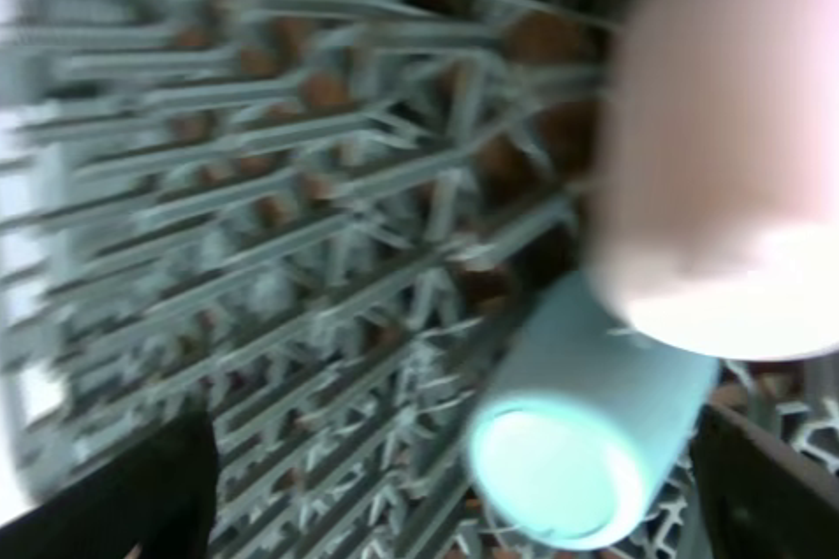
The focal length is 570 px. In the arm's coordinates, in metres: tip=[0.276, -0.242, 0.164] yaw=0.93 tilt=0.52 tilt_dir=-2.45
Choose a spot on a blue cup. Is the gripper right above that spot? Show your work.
Blue cup: at (581, 399)
Where the gripper would land: (655, 229)
Error right in the picture ≈ 0.001 m
Error up in the picture ≈ -0.027 m
Picture right, in the arm's axes = (cos(yaw), sin(yaw)) = (cos(0.93), sin(0.93)) = (0.598, 0.802)
Picture up, in the arm's axes = (-sin(yaw), cos(yaw)) = (-0.802, 0.598)
Move = error right * picture right + error up * picture up = 0.001 * (0.598, 0.802) + (-0.027) * (-0.802, 0.598) = (0.022, -0.015) m
New position = tip + move = (0.276, -0.242) + (0.022, -0.015) = (0.298, -0.257) m
Length of the move = sqrt(0.022^2 + (-0.015)^2) = 0.027 m
Lined up (within 0.02 m)? 0.027 >= 0.02, so no
